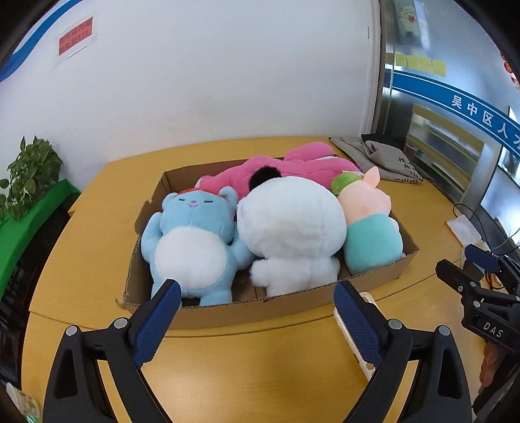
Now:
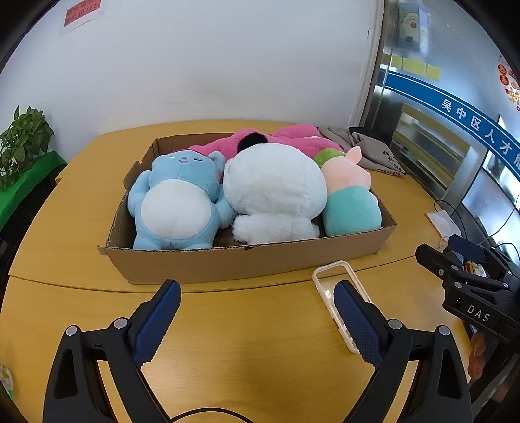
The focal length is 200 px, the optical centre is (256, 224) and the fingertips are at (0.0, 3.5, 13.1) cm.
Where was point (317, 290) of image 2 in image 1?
[338, 326]
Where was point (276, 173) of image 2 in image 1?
[291, 218]
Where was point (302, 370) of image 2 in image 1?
[322, 403]
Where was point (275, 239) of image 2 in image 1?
[295, 284]
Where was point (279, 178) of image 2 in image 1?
[295, 222]
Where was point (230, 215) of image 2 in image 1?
[247, 256]
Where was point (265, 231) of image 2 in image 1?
[284, 276]
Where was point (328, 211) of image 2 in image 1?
[348, 245]
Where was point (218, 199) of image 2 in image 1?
[233, 240]
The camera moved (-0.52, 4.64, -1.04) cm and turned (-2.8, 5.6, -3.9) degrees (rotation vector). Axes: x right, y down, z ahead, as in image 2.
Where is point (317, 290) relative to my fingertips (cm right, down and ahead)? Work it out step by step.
In image 1: (338, 326)
Lens distortion: too large to triangulate
Depth: about 28.1 cm
Right of the camera: about 9.2 cm
Down from the camera: about 10.1 cm
From the fingertips = (right, down, depth) - fingertips = (9.2, 10.1, 28.1) - (0.0, 3.5, 13.1) = (9.2, 6.6, 15.0) cm
Would the fingertips close on that exact spot? no
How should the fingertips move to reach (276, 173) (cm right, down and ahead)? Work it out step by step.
In image 1: (291, 218)
Lens distortion: small
Without the rotation = (291, 218) rotated by (2.8, -5.6, 3.9) degrees = (272, 210)
Shift in y = 210 - 173 = 37 px
Pixels from centre = 210 - 224 = -14 px
Depth = (focal length * move down - pixels from centre * move ahead) / shift = (200 * 4.64 - (-14) * (-1.04)) / 37 = (928 - 14.56) / 37 = 913.44 / 37 = 24.7 cm
Right of the camera = (x - centre x) * depth / focal length = (276 - 256) * 24.7 / 200 = 2.5 cm
Down from the camera = (y - centre y) * depth / focal length = (173 - 224) * 24.7 / 200 = -6.3 cm
From the fingertips = (right, down, depth) - fingertips = (2.5, -6.3, 24.7) - (0.0, 3.5, 13.1) = (2.5, -9.8, 11.6) cm
Would the fingertips close on that exact spot? no
